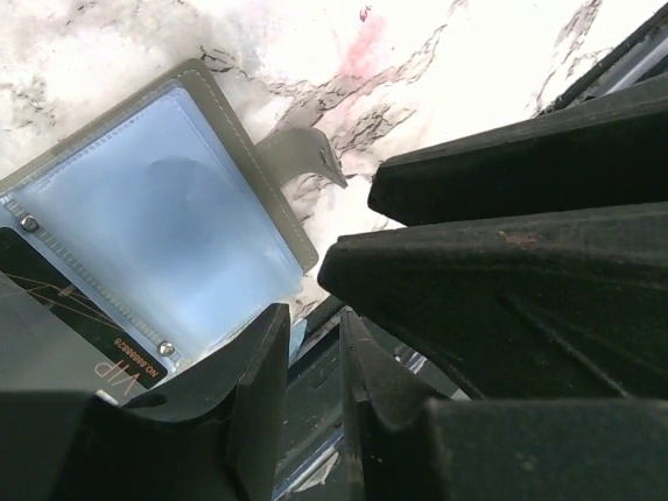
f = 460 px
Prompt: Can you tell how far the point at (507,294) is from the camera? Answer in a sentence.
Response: The distance from the camera to the point at (507,294) comes out to 7.2 cm.

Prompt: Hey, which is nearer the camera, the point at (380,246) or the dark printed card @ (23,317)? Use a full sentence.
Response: Of the point at (380,246) and the dark printed card @ (23,317), the camera is closer to the point at (380,246).

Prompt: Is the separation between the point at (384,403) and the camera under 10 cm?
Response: Yes.

